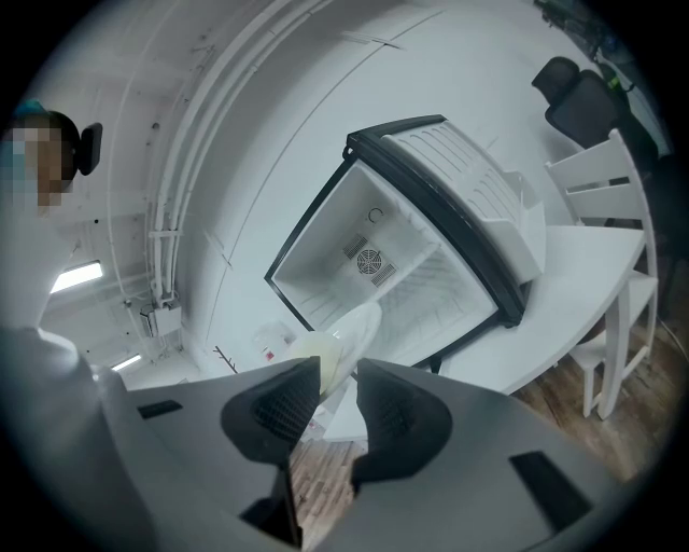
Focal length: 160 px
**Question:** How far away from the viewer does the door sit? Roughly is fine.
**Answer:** 25 cm

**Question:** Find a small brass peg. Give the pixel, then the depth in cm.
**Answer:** small brass peg not visible

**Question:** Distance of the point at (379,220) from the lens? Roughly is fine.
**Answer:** 49 cm

